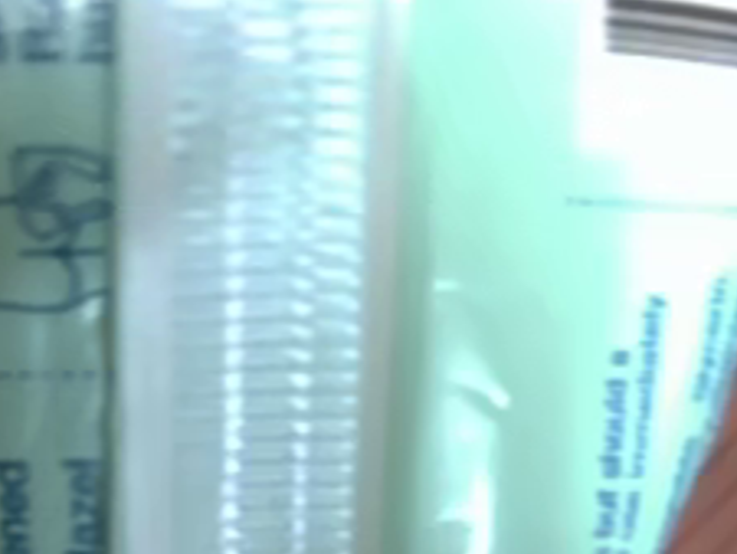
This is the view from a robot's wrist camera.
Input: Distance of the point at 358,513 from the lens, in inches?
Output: That's 2.3 inches.
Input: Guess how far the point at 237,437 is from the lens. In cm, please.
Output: 5.5 centimetres or so.
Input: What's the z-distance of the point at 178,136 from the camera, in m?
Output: Estimated at 0.052 metres.
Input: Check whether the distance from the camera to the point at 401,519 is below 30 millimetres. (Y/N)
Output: N
